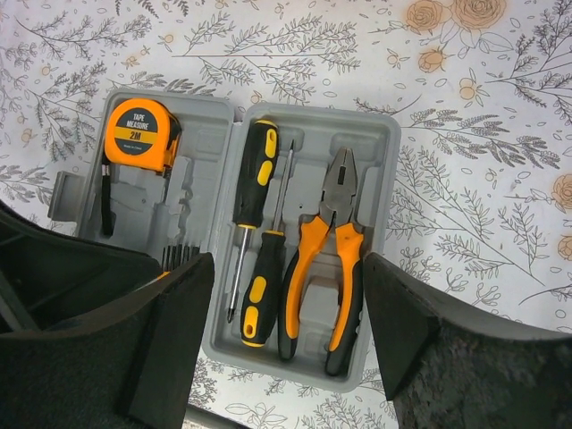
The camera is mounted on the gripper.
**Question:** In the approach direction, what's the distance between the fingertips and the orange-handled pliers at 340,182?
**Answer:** Approximately 10.2 cm

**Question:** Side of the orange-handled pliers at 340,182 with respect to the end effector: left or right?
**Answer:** Right

